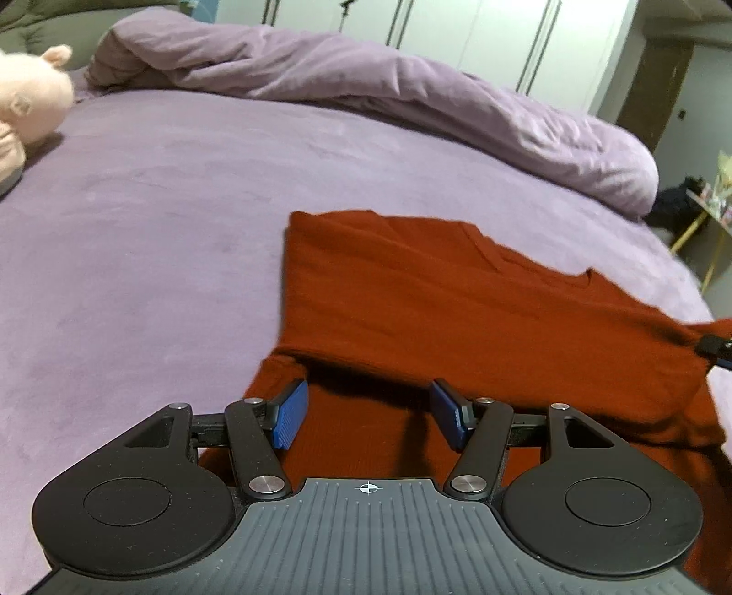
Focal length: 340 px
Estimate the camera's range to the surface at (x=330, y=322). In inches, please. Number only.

7.2

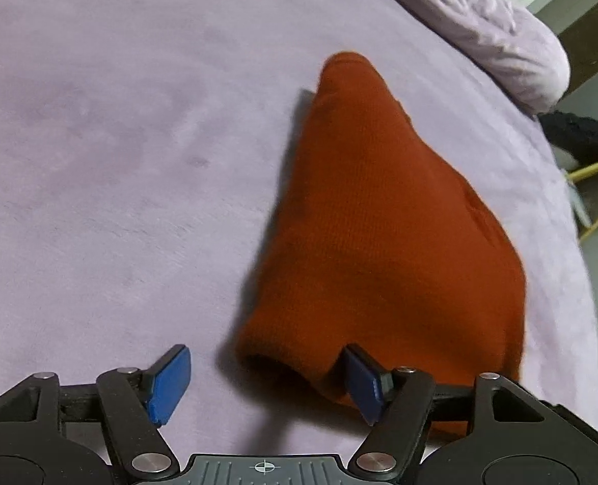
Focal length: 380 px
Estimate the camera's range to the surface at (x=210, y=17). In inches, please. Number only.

11.4

